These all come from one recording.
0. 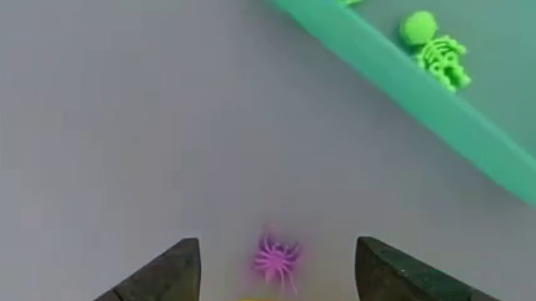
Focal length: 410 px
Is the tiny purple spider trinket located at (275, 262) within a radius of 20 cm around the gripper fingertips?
Yes

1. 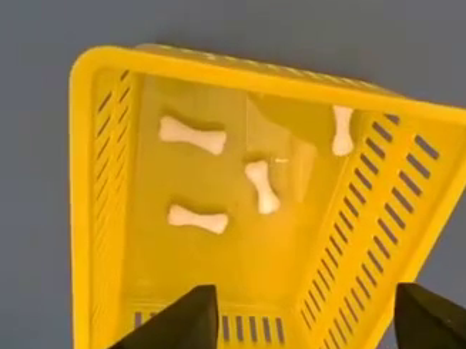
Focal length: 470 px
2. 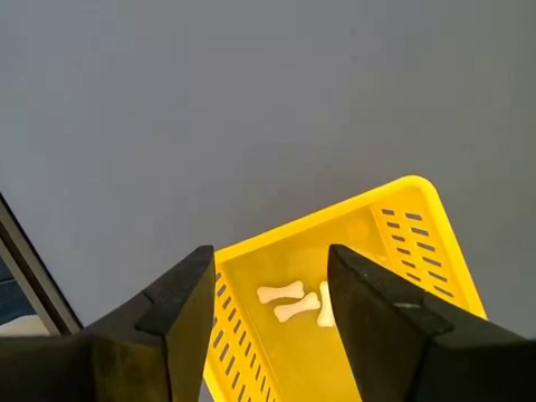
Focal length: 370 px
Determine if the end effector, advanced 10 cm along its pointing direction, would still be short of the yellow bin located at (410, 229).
No

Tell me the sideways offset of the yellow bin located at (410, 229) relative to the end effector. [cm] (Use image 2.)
right by 6.5

